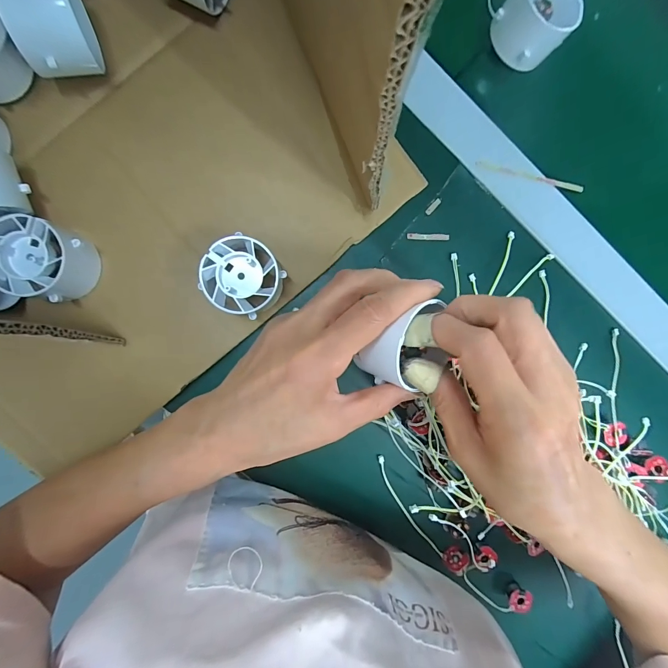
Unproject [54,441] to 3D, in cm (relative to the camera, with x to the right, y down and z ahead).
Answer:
(-21.0, 8.1, 26.6)

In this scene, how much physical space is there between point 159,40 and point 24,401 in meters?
0.27

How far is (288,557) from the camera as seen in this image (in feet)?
0.61

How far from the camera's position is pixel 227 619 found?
143 millimetres

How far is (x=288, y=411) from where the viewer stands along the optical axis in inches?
6.53

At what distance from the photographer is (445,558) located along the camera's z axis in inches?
11.21

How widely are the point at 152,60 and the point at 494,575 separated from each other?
0.48m

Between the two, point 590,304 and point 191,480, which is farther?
point 590,304

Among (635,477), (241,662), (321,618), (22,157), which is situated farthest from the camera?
(635,477)

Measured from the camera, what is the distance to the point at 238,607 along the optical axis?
15.1cm

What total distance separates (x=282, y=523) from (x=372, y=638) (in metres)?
0.08

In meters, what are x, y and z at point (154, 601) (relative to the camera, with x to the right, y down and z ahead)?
(-0.077, 0.115, 0.151)

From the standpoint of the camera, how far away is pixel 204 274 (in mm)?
224

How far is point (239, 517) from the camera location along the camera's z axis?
7.96 inches

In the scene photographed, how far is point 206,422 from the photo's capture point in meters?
0.18

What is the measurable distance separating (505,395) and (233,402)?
12.5 centimetres

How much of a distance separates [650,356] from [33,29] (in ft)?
1.57

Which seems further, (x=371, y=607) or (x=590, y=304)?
(x=590, y=304)

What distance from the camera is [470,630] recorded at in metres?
0.19

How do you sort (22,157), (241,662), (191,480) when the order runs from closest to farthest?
(241,662) < (191,480) < (22,157)

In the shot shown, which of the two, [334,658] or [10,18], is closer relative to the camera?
[334,658]

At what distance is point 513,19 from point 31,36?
303 millimetres

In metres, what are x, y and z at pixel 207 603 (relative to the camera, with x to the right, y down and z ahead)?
(-0.054, 0.116, 0.150)
